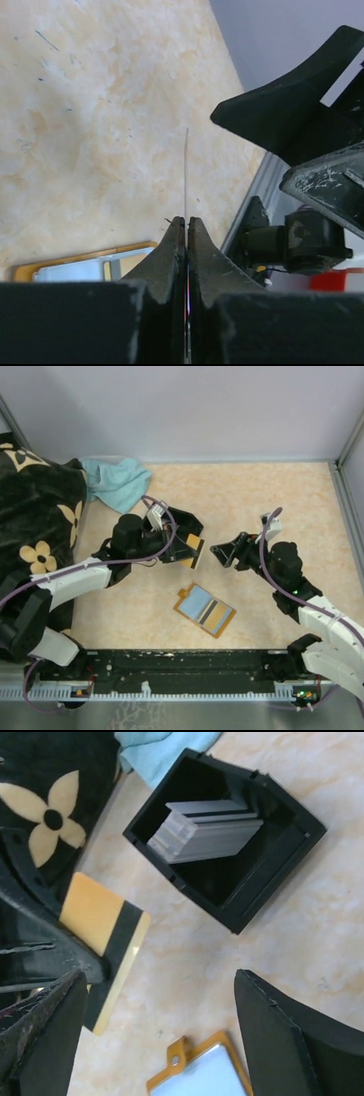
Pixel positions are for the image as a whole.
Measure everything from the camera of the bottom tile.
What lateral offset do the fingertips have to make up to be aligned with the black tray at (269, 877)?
3.6 inches right.
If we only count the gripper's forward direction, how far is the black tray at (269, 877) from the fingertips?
5.9 inches.
